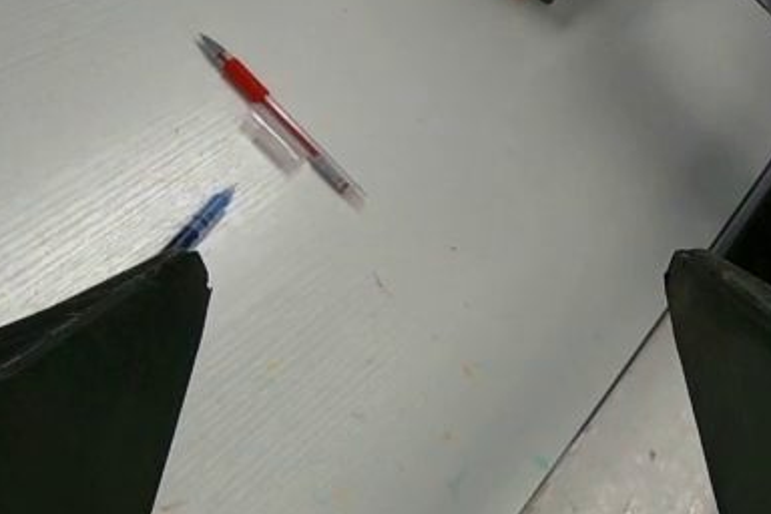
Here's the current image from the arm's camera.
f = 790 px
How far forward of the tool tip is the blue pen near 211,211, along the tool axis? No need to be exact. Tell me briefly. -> Close to 0.16 meters.
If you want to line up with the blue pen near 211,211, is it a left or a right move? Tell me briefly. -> Left, as far as I can tell.
